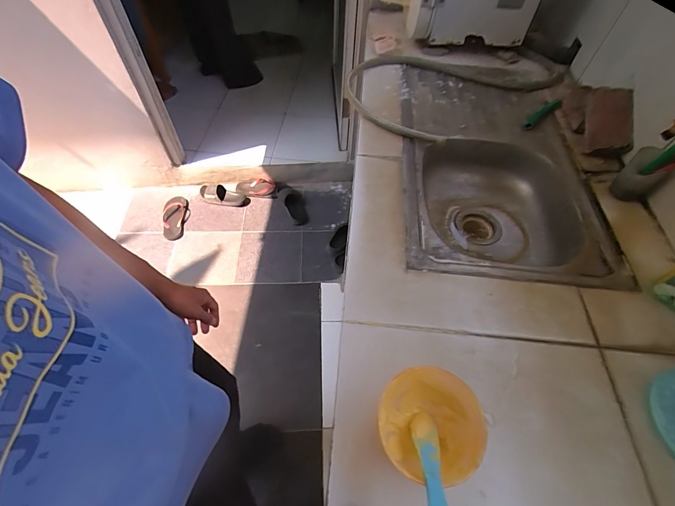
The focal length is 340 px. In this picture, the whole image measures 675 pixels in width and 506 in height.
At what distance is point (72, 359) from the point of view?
0.763ft

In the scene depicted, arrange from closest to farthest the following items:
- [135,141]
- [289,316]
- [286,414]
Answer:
[286,414] → [289,316] → [135,141]

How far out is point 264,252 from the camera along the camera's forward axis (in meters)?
1.630

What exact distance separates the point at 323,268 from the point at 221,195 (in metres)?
0.689

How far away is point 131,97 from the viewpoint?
1.392 meters

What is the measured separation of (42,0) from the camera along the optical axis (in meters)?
1.085

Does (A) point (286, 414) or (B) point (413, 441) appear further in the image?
(A) point (286, 414)

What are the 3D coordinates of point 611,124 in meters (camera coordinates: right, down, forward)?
(0.602, -0.282, 0.740)

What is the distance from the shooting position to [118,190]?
1.704 metres

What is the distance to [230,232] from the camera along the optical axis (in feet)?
5.512

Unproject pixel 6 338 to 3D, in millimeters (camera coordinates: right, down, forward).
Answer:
(-187, 49, 190)

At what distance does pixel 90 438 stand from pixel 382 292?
0.405 meters

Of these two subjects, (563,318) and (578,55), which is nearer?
(563,318)

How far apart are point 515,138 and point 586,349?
518 mm

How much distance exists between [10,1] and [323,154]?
4.027ft

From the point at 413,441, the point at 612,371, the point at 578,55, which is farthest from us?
the point at 578,55

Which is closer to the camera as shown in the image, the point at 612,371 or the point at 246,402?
the point at 612,371

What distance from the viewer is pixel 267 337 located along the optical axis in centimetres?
136.5

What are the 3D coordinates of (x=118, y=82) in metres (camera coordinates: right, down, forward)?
(-0.869, -0.677, 1.334)

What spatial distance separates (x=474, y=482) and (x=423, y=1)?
1.021 m

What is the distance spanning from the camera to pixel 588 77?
921 mm

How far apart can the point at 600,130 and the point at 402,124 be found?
1.434 ft

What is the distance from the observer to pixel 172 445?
336mm
